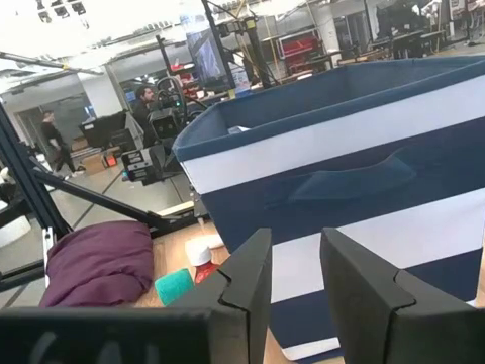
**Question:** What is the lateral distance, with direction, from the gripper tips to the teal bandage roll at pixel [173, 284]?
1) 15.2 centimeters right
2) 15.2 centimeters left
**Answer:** 2

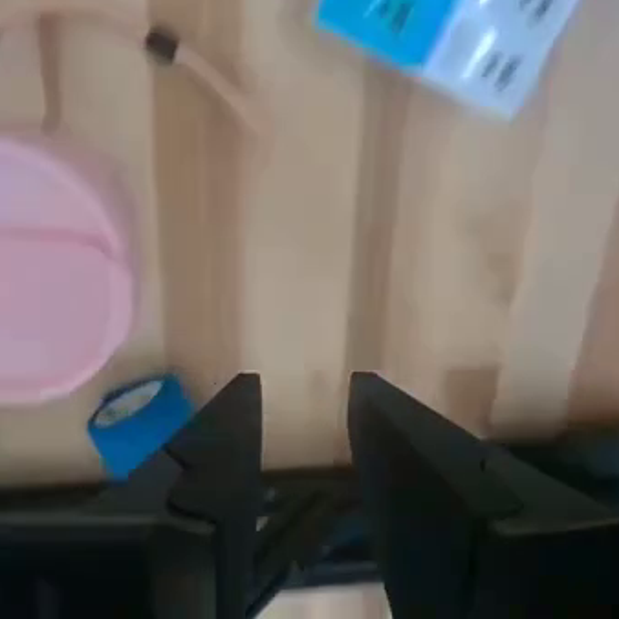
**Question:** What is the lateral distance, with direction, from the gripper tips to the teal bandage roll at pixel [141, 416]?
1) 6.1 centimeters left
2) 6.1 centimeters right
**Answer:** 1

